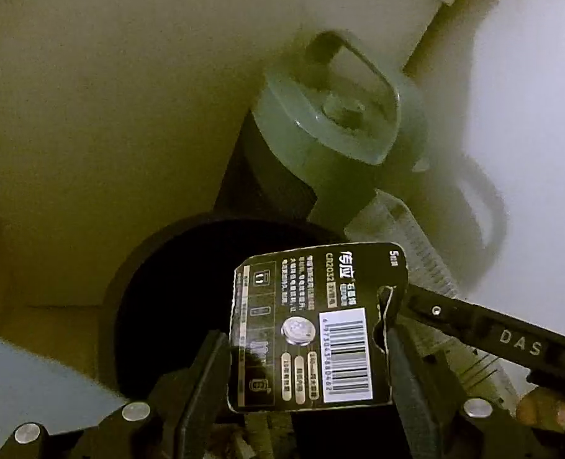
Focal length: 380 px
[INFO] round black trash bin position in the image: x=167, y=301
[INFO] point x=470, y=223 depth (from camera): 43.9 centimeters
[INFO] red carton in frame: 0
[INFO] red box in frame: 0
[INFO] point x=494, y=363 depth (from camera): 38.3 centimeters
